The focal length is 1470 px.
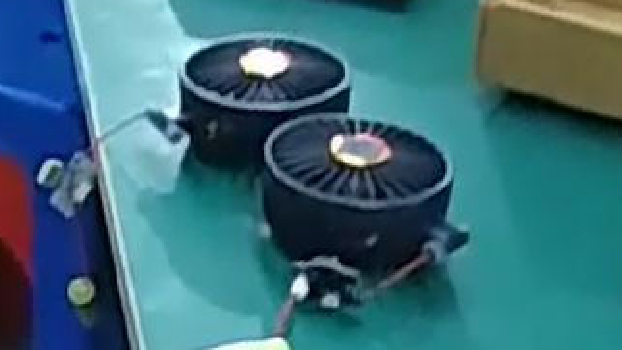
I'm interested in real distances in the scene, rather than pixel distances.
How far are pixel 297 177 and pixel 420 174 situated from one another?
2.24 inches

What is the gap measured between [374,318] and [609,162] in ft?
0.682

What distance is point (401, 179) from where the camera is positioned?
664 mm

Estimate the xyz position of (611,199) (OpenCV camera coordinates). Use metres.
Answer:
(0.150, 0.012, 0.738)

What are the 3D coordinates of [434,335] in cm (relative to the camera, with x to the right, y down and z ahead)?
(5.2, 6.8, 62.8)

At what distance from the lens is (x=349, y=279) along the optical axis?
63.2cm

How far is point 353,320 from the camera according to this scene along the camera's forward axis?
2.062ft

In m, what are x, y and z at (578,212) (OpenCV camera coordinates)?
(0.130, 0.018, 0.718)

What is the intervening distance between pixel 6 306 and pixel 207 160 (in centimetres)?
65.2

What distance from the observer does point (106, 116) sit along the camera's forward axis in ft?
2.522

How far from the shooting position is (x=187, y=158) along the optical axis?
2.395ft

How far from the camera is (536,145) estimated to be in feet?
2.609

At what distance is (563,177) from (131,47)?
0.884 ft

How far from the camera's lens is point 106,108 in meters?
0.775

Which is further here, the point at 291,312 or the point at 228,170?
the point at 228,170

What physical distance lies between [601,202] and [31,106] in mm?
706

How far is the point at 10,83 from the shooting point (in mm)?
1335

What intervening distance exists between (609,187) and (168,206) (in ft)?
0.735

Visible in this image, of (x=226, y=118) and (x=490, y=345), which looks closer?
(x=490, y=345)

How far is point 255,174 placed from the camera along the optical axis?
0.710 m

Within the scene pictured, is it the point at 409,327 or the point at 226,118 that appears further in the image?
the point at 226,118
